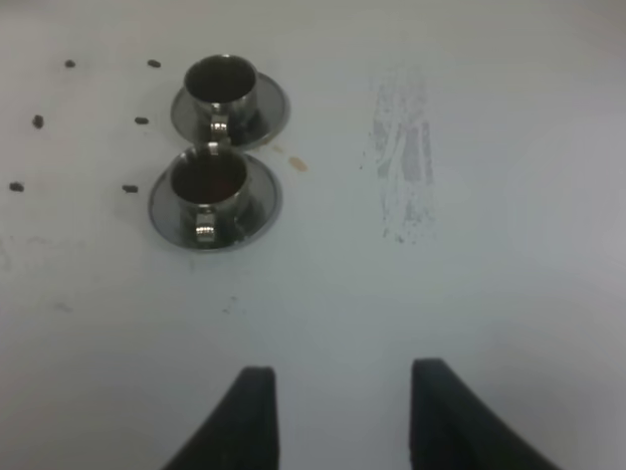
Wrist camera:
1. what is distance of the spot at column 62, row 314 to the camera
Round it.
39 centimeters
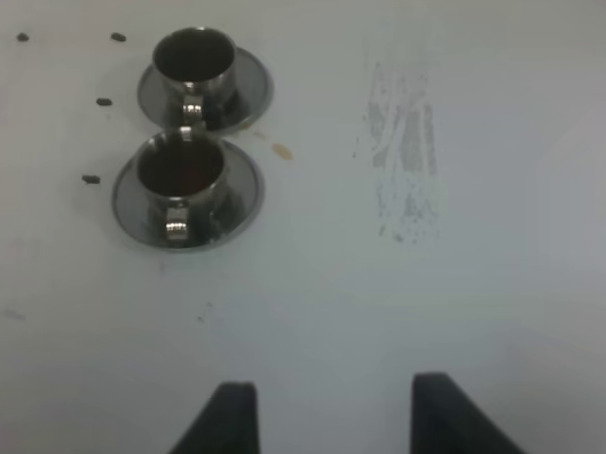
2. what is distance of the spot at column 251, row 308 to the camera
Round it.
39 centimeters
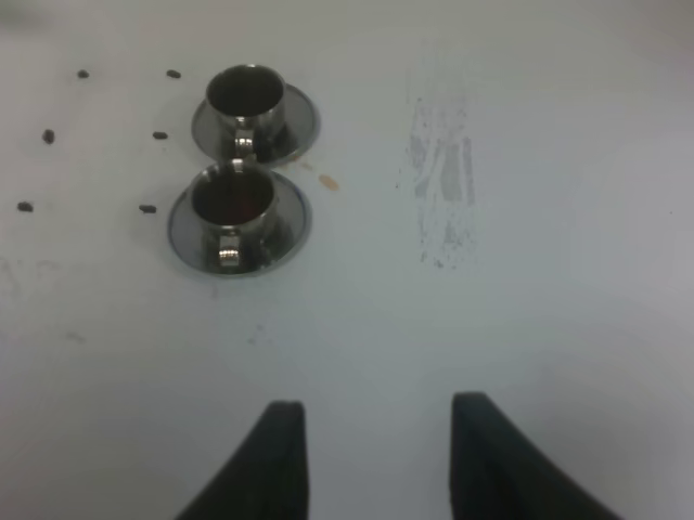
3. what is distance of the spot at column 442, row 81 to the camera
Round it.
51 centimeters
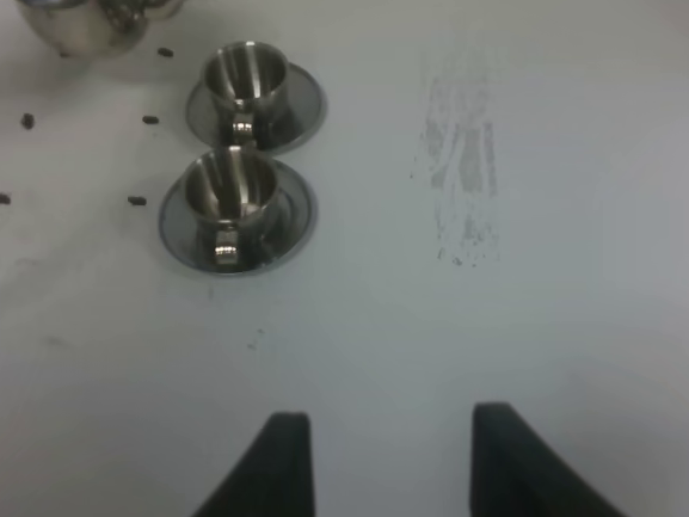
4. what is distance of the spot at column 48, row 385 to the camera
Round it.
39 centimeters
